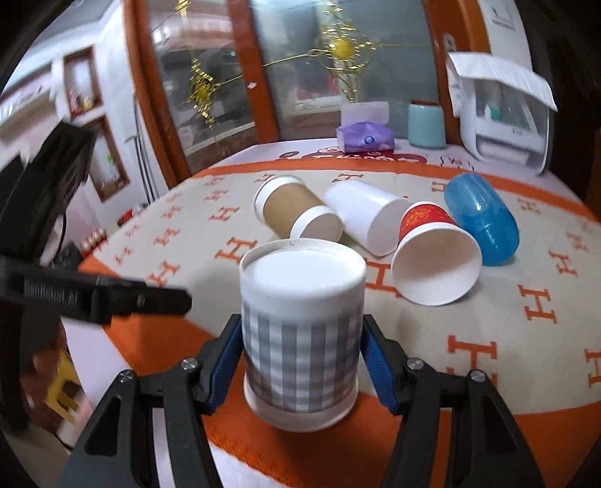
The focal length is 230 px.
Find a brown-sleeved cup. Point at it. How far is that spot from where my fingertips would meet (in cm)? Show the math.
Where the fingertips would meet: at (303, 321), depth ≈ 12.9 cm
Brown-sleeved cup: at (286, 205), depth ≈ 22.1 cm
Forward = object depth - fingertip depth = 22.1 - 12.9 = 9.2 cm
Right of the fingertips ≈ -1.5 cm
Down from the fingertips ≈ -8.8 cm
Total distance = sqrt(forward^2 + right^2 + down^2) = sqrt(9.2^2 + (-1.5)^2 + (-8.8)^2) = 12.8 cm
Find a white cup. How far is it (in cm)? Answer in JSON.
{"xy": [370, 212], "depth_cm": 19.3}
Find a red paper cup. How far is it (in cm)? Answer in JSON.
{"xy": [437, 259], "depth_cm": 15.5}
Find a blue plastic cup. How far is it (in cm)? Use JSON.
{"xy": [476, 207], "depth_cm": 17.2}
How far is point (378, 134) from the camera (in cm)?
48.2
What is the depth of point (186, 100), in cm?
87.8
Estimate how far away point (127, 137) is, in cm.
100.9
